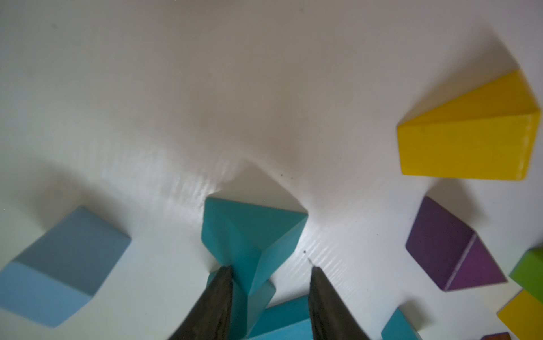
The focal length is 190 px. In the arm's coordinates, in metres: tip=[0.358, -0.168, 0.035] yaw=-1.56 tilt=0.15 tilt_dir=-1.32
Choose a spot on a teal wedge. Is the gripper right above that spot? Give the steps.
Teal wedge: pixel (249, 229)
Spot straight below the gripper: (271, 276)
Offset right in the picture ≈ -0.010 m
Offset up in the picture ≈ 0.025 m
Picture right, in the arm's axes = (cos(yaw), sin(yaw)) = (cos(-1.56), sin(-1.56)) = (0.011, -1.000)
Picture up, in the arm's axes = (-sin(yaw), cos(yaw)) = (1.000, 0.011)
Move = offset right × picture right + offset up × picture up = -0.010 × (0.011, -1.000) + 0.025 × (1.000, 0.011) = (0.025, 0.010) m
Goal = tip + move = (0.358, -0.168) + (0.025, 0.010) = (0.383, -0.158) m
Distance to move = √(0.025² + 0.010²) = 0.027 m
Lined up (within 0.02 m)? 0.027 ≥ 0.02, so no
